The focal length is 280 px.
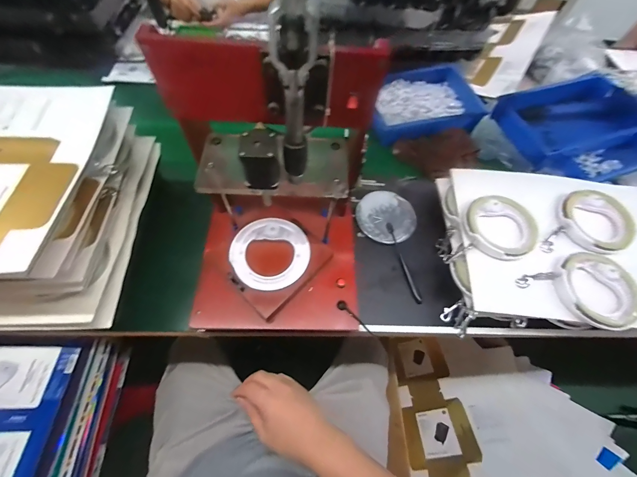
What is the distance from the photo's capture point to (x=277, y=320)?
0.47 metres

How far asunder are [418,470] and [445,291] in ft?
1.94

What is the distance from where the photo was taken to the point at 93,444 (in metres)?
0.51

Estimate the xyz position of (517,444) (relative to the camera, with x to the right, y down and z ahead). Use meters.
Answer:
(0.537, 0.556, 0.749)

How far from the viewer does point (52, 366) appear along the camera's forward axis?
0.46 m

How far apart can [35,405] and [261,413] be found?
37.1 centimetres

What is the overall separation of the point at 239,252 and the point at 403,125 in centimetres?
52.3

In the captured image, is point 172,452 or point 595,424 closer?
point 172,452

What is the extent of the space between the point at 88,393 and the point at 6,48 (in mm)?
946

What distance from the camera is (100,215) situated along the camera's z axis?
0.43 m

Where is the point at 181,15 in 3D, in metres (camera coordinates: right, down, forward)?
(-0.427, -0.698, 0.866)

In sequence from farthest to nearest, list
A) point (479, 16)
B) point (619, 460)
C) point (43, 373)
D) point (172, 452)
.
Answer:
point (479, 16), point (619, 460), point (172, 452), point (43, 373)

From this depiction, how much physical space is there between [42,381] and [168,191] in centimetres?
37.9

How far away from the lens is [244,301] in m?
0.46

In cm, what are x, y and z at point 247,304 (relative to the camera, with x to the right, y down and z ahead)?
(-11.7, 10.9, 45.9)

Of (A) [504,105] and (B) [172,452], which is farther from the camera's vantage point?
(A) [504,105]

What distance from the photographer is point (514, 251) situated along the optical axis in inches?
19.71

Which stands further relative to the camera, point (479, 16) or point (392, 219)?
point (479, 16)

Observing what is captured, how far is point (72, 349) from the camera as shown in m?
0.49

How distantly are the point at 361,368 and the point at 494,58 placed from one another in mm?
1090

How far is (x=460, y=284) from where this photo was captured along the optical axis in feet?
1.62

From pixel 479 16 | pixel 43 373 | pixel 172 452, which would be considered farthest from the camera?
pixel 479 16

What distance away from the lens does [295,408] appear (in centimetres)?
38.7
